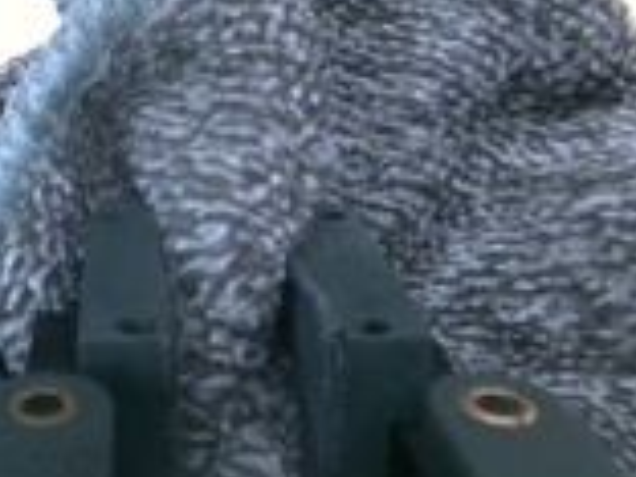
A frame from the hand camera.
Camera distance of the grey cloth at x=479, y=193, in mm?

Its depth is about 121 millimeters.

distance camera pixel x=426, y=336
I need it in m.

Its depth is about 0.077 meters.

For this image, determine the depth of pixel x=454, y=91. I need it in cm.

About 11.6 centimeters.

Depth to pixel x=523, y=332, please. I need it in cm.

Around 11.0 centimeters.

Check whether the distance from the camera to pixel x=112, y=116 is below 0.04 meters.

No

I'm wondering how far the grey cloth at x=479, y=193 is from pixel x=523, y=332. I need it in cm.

About 2.0 centimeters apart.

